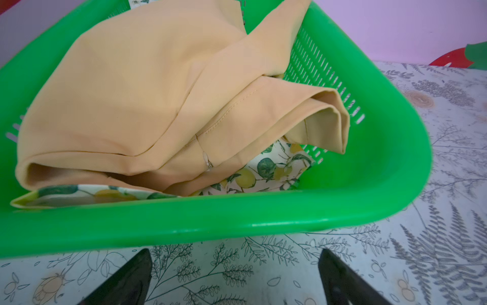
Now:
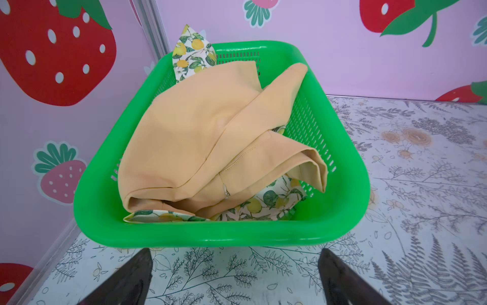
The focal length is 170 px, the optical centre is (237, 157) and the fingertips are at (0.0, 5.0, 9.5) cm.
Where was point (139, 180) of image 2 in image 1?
[59, 140]
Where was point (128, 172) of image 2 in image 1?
[39, 127]
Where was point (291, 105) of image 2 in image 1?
[290, 47]
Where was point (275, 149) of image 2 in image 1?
[277, 97]
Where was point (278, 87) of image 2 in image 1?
[274, 22]
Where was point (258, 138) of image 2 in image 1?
[251, 85]
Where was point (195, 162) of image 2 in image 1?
[161, 120]
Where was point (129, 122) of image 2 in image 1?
[46, 60]
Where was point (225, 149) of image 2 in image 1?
[205, 100]
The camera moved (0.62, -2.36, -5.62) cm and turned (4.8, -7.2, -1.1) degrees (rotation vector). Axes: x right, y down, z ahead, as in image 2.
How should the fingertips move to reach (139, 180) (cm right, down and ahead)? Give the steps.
Same point in image 1: (59, 140)
Lens distortion: small
Corrected for the turn = (59, 140) rotated by (-4.8, 7.2, 1.1) degrees = (100, 153)
Disparity in x = 100 - 139 = -39 px
Pixels from centre = 100 - 237 = -137 px
Depth = (focal length × move right - pixels from centre × move ahead) / disparity = (170 × 0.62 - (-137) × (-5.62)) / (-39) = (105.4 - 769.94) / (-39) = -664.54 / (-39) = 17.0 cm
Right of the camera = (x - centre x) × depth / focal length = (139 - 237) × 17.0 / 170 = -9.8 cm
Down from the camera = (y - centre y) × depth / focal length = (180 - 157) × 17.0 / 170 = 2.3 cm
From the fingertips = (right, down, depth) - fingertips = (-9.8, 2.3, 17.0) - (0.0, 5.0, 9.5) = (-9.8, -2.7, 7.5) cm
Would closing now pinch that exact spot? no
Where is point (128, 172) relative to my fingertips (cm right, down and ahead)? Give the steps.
Same point in image 1: (39, 127)
Lens distortion: small
Corrected for the turn = (39, 127) rotated by (-4.8, 7.2, 1.1) degrees = (85, 141)
Disparity in x = 85 - 128 = -43 px
Pixels from centre = 85 - 237 = -152 px
Depth = (focal length × move right - pixels from centre × move ahead) / disparity = (170 × 0.62 - (-152) × (-5.62)) / (-43) = (105.4 - 854.24) / (-43) = -748.84 / (-43) = 17.4 cm
Right of the camera = (x - centre x) × depth / focal length = (128 - 237) × 17.4 / 170 = -11.2 cm
Down from the camera = (y - centre y) × depth / focal length = (172 - 157) × 17.4 / 170 = 1.5 cm
From the fingertips = (right, down, depth) - fingertips = (-11.2, 1.5, 17.4) - (0.0, 5.0, 9.5) = (-11.2, -3.5, 7.9) cm
Would closing now pinch that exact spot? no
